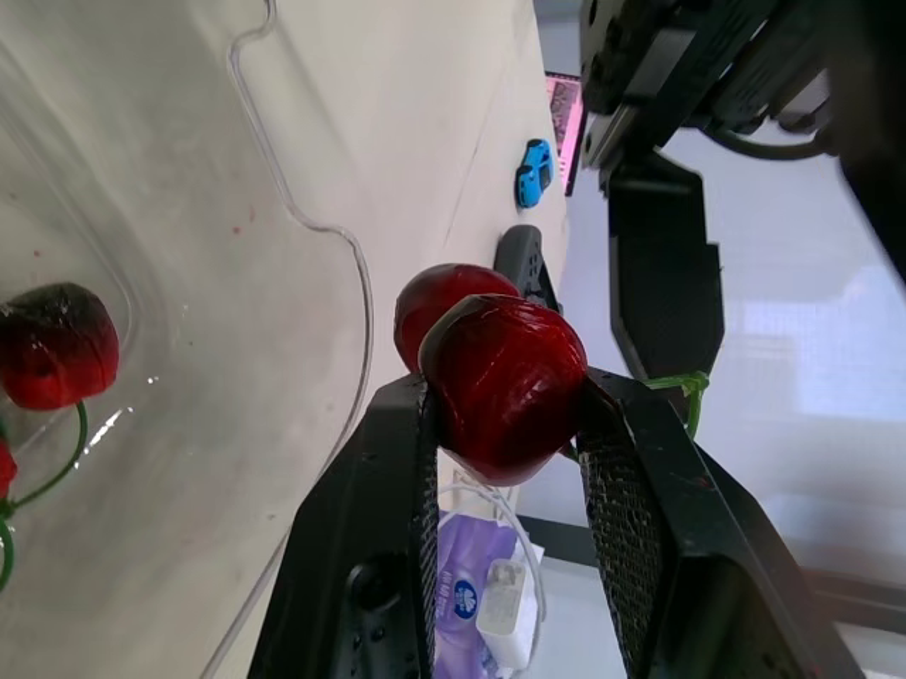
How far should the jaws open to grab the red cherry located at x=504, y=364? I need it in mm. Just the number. 29
